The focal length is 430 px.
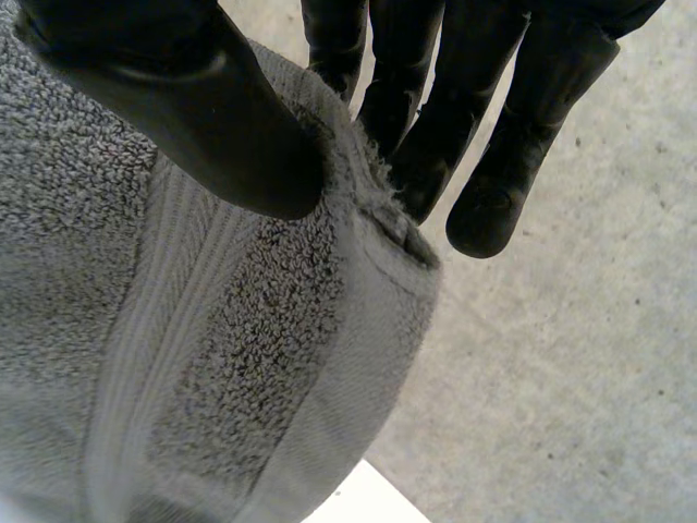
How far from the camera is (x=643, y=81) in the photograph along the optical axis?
0.609m

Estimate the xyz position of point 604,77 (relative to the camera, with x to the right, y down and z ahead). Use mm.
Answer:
(381, -263, 621)

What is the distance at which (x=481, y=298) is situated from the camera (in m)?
0.664

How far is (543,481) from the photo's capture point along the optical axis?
64.3 cm

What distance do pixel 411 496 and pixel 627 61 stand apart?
73.9cm

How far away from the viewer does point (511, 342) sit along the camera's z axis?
0.654m

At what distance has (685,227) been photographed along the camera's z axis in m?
0.596

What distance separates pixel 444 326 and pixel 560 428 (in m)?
0.225

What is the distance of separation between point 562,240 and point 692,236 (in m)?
0.167

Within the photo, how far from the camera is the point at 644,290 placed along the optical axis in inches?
23.97

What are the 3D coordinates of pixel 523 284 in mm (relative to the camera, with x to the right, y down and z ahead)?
(271, 41, 649)

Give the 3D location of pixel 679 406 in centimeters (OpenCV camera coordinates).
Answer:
(47.1, 21.0, 59.9)

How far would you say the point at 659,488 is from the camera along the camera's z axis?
1.987 ft

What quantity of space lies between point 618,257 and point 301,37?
0.614 meters

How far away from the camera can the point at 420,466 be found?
0.687 m

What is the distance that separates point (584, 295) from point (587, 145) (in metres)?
0.221

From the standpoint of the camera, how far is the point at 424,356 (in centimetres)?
68.8

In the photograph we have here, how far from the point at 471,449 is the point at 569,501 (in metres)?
0.156
